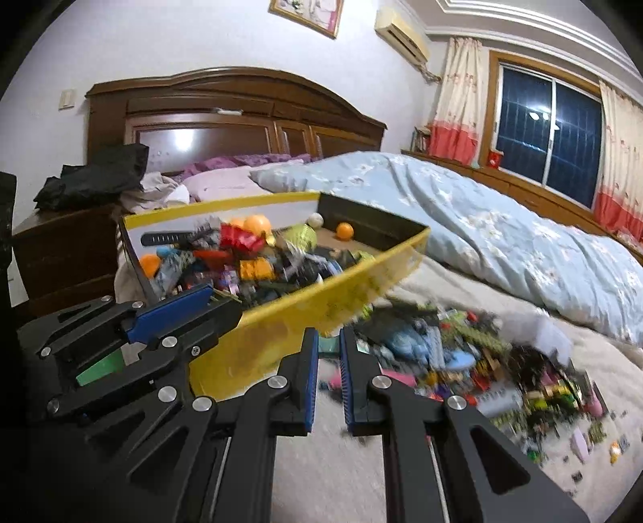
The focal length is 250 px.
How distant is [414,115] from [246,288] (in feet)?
9.313

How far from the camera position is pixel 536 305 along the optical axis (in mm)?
410

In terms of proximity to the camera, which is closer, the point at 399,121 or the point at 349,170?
the point at 349,170

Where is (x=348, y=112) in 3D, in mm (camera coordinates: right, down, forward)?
(149, -1112, 1491)

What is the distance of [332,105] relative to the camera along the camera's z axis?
1.371 meters

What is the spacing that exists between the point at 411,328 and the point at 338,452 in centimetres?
16.3

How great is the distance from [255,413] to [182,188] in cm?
82.5

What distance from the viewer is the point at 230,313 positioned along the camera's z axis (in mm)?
121

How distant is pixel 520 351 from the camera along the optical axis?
18.5 centimetres

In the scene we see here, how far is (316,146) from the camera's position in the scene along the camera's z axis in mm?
1333

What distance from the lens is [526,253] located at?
0.479 meters

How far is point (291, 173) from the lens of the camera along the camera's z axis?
829mm

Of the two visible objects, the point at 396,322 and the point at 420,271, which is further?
the point at 420,271

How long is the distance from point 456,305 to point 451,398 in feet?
1.187

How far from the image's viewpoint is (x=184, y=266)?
0.845ft

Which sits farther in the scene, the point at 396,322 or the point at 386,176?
the point at 386,176

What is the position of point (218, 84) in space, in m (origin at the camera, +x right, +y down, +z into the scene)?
(-0.509, -0.870, 0.829)

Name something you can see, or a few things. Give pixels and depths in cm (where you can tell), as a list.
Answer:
- yellow-rimmed cardboard box (322,298): 22.6 cm
- wooden nightstand (60,246)
- dark wooden headboard (225,117): 91.4 cm
